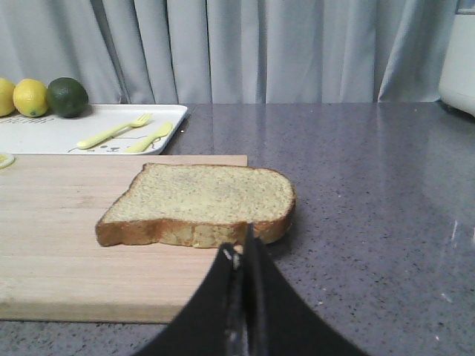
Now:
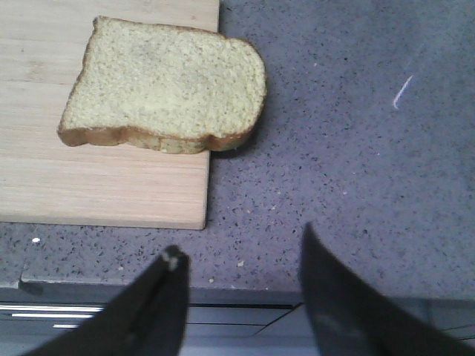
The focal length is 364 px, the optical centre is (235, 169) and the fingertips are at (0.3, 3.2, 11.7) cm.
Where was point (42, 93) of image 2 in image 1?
[88, 214]
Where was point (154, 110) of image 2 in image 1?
[189, 208]
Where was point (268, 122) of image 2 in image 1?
[301, 235]
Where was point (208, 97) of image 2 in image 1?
[240, 199]
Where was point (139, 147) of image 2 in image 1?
[172, 244]
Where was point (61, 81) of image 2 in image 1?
[106, 206]
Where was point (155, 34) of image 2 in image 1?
[193, 169]
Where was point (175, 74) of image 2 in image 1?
[209, 188]
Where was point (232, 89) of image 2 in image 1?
[262, 195]
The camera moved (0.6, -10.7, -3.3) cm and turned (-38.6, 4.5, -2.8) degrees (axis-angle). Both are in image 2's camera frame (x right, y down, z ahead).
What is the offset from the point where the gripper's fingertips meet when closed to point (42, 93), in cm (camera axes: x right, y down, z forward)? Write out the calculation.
Same point in image 1: (88, 214)
Lens distortion: small
Corrected for the turn = (88, 214) rotated by (38.6, -4.5, 2.8) degrees = (27, -69)
Parallax in y = -69 - 93 = -162 px
Pixels from centre = -69 - 169 = -238 px
Depth = (focal length * move down - pixels from centre * move ahead) / parallax = (364 * (-10.7) - (-238) * (-3.3)) / (-162) = (-3894.8 - 785.4) / (-162) = -4680.2 / (-162) = 28.9 cm
Right of the camera ~ -15.1 cm
Down from the camera ~ -5.9 cm
From the fingertips = (right, down, depth) - fingertips = (-15.1, -5.9, 28.9) - (0.3, 3.2, 11.7) = (-15.4, -9.1, 17.2) cm
Would the fingertips close on that exact spot? no
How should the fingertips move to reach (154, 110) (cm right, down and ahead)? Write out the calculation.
Same point in image 1: (189, 208)
Lens distortion: small
Corrected for the turn = (189, 208) rotated by (38.6, -4.5, 2.8) degrees = (152, -68)
Parallax in y = -68 - 110 = -178 px
Pixels from centre = -68 - 169 = -237 px
Depth = (focal length * move down - pixels from centre * move ahead) / parallax = (364 * (-10.7) - (-237) * (-3.3)) / (-178) = (-3894.8 - 782.1) / (-178) = -4676.9 / (-178) = 26.3 cm
Right of the camera = (x - centre x) * depth / focal length = (154 - 235) * 26.3 / 364 = -5.9 cm
Down from the camera = (y - centre y) * depth / focal length = (110 - 169) * 26.3 / 364 = -4.3 cm
From the fingertips = (right, down, depth) - fingertips = (-5.9, -4.3, 26.3) - (0.3, 3.2, 11.7) = (-6.2, -7.5, 14.6) cm
Would the fingertips close on that exact spot? no
